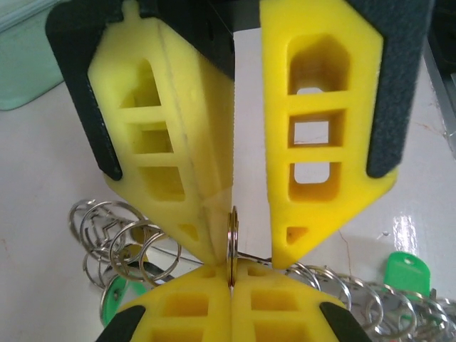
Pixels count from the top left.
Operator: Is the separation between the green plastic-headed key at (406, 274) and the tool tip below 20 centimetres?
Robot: yep
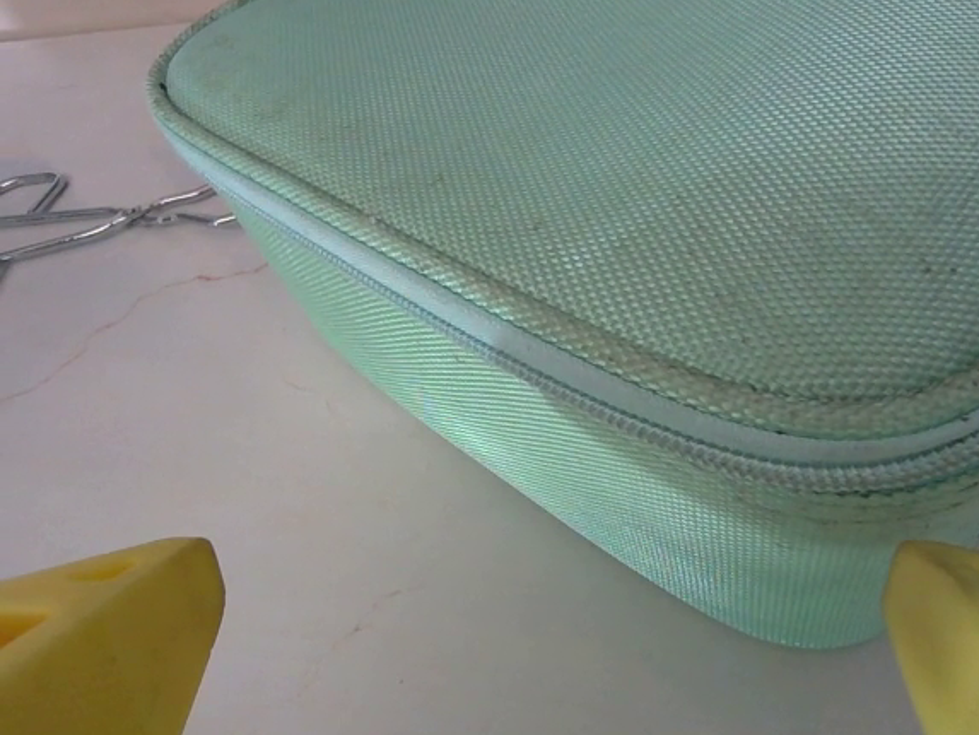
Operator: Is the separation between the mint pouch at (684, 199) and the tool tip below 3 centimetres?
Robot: nope
